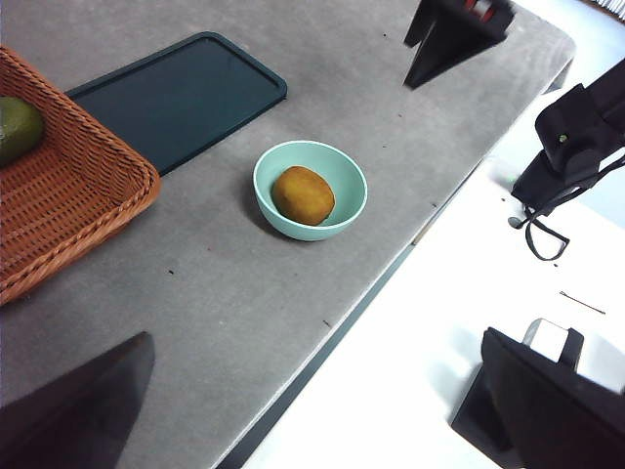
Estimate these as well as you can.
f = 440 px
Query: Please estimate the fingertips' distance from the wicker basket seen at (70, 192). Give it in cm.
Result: Around 41.0 cm to the wicker basket seen at (70, 192).
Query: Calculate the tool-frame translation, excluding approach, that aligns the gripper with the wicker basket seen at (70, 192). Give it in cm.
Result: To line the gripper up with the wicker basket seen at (70, 192) in its own frame, it should move 24.8 cm to the left and 4.5 cm down.
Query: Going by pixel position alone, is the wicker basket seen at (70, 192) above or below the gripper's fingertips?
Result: The wicker basket seen at (70, 192) appears above the gripper's fingertips in the camera image.
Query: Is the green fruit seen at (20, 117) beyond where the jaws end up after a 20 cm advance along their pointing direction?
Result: yes
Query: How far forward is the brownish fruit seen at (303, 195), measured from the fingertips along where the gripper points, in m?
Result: 0.343 m ahead.
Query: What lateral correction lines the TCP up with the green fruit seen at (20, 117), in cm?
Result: Probably 28.6 cm to the left.
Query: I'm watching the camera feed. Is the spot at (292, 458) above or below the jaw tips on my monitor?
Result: In the image, the spot at (292, 458) is below the jaw tips.
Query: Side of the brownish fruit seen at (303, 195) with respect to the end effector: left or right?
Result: Left, I think.
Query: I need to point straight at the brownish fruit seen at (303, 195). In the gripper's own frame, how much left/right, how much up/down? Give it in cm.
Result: The sideways and vertical offset from the gripper's axis to the brownish fruit seen at (303, 195) is 1.9 cm to the left and 5.3 cm down.
